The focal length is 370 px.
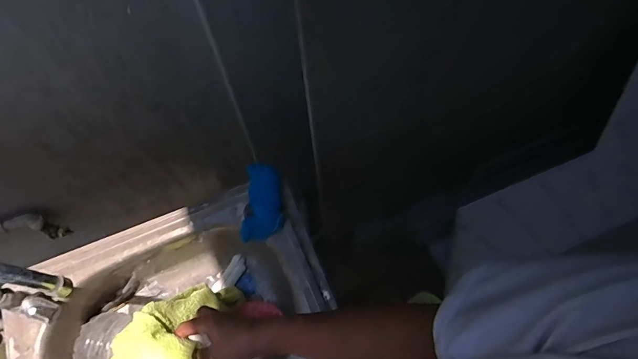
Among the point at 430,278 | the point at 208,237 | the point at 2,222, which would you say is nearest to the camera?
the point at 208,237

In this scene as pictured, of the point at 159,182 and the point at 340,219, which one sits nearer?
the point at 159,182

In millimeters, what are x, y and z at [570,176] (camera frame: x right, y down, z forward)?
(751, -9, 1099)

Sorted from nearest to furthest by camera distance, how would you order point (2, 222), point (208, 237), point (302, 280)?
point (302, 280)
point (208, 237)
point (2, 222)

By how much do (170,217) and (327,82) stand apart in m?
0.629

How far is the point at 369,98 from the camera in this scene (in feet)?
3.414

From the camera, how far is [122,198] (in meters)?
1.040

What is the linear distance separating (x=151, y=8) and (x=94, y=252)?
0.414m

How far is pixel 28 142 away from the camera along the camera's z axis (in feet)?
2.396

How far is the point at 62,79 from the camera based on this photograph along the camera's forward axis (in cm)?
62.6

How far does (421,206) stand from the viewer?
116.3 cm

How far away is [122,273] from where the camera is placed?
71.9 cm

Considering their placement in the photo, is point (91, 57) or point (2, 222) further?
point (2, 222)

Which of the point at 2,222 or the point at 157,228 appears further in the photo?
the point at 2,222

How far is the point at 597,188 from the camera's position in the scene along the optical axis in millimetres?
1122

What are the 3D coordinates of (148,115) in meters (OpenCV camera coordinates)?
(-0.370, -0.139, 0.795)

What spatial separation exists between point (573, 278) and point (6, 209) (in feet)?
3.696

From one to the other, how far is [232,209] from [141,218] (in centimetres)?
68.6

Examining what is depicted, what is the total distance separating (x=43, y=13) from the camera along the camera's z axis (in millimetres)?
526

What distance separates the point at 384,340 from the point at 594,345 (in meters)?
0.232

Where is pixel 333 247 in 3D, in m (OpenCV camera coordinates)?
(0.050, 0.239, 1.282)

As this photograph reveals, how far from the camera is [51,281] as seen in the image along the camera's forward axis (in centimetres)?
39.9

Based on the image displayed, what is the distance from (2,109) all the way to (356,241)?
3.190 ft
